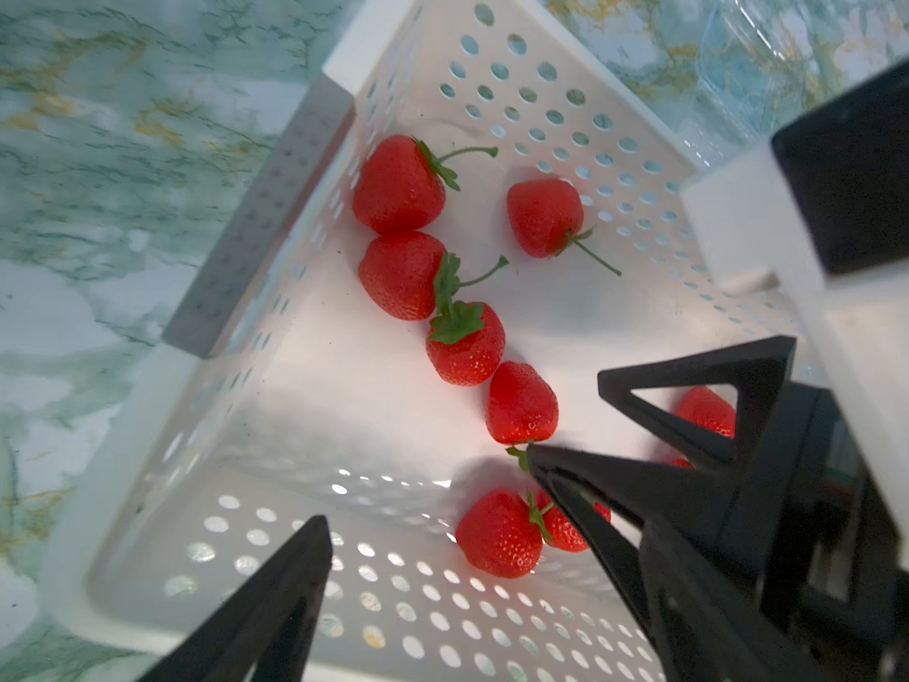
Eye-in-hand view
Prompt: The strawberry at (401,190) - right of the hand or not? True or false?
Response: False.

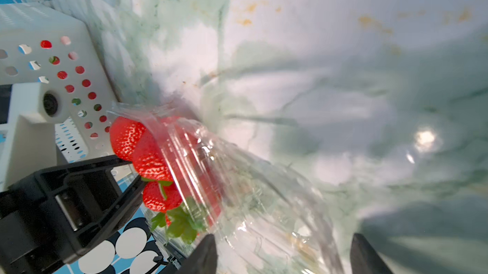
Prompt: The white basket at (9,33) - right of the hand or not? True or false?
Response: False.

